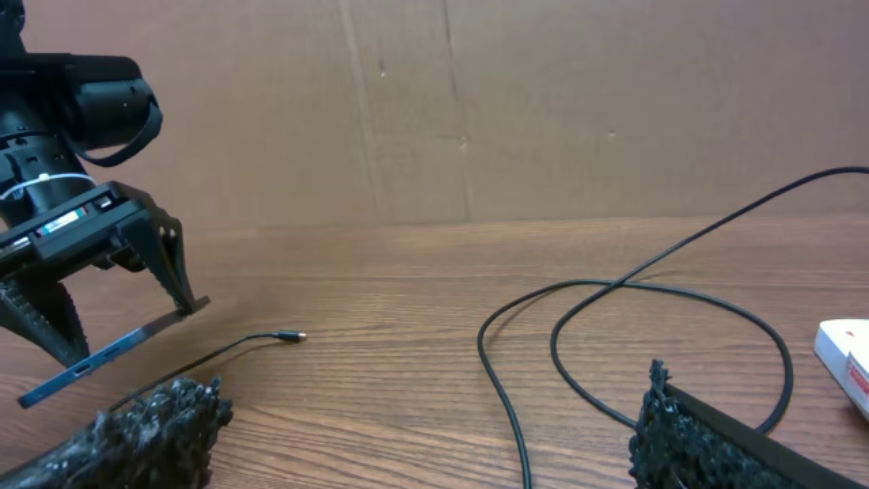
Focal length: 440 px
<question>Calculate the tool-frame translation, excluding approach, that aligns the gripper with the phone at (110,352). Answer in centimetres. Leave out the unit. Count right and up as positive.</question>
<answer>-19.8, -10.2</answer>
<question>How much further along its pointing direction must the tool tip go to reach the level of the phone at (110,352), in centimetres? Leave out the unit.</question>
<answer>14.3</answer>
